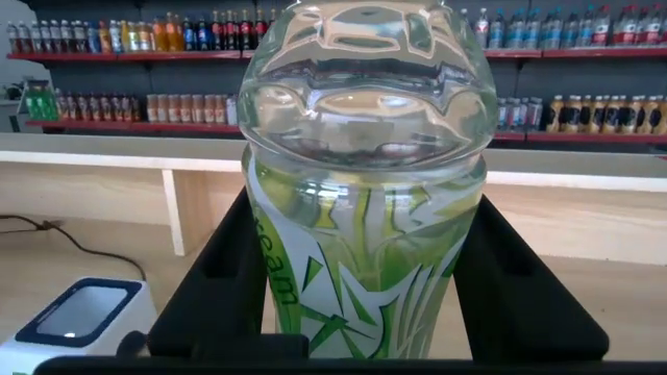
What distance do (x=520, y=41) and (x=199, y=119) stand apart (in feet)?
5.713

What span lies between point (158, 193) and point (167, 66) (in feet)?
6.178

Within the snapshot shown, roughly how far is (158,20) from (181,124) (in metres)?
0.574

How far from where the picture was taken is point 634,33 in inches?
58.83

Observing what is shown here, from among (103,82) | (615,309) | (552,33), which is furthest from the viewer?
(103,82)

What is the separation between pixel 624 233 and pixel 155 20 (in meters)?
2.175

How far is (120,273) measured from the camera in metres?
0.454

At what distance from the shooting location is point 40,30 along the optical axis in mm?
1788

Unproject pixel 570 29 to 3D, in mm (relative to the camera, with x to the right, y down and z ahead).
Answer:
(1097, -739, 1559)

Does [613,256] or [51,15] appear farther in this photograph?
[51,15]

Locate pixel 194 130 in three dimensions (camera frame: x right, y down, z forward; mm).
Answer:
(-853, -361, 2095)

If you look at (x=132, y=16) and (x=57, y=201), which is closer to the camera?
(x=57, y=201)

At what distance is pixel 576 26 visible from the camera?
5.083 feet

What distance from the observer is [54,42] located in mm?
1818

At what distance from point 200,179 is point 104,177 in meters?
0.184

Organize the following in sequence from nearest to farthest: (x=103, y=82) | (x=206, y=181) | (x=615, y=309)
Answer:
(x=615, y=309) < (x=206, y=181) < (x=103, y=82)

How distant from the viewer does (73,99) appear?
75.51 inches

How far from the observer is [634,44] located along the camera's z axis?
1515 mm

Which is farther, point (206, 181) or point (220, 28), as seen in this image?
point (220, 28)

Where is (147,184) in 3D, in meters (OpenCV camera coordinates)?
(-0.305, -0.007, 0.558)

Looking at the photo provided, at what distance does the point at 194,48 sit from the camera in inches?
74.93

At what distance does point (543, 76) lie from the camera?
174.5 centimetres

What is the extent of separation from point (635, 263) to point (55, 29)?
8.190 ft
